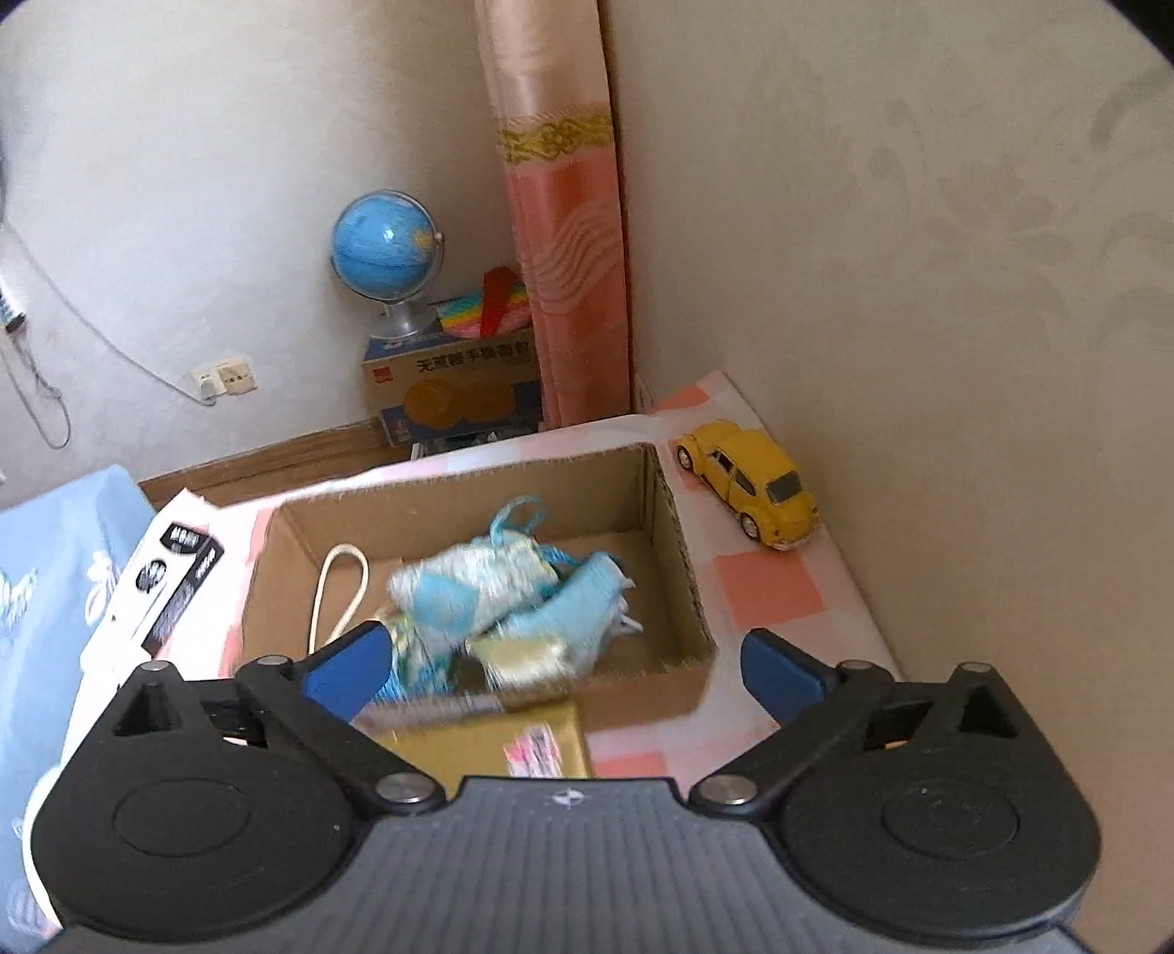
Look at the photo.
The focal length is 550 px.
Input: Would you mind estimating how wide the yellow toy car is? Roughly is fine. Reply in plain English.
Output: From the image, the width of the yellow toy car is estimated at 5 cm.
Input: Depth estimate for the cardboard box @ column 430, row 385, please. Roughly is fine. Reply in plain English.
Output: As far as I can tell, the cardboard box @ column 430, row 385 is 98 cm from the camera.
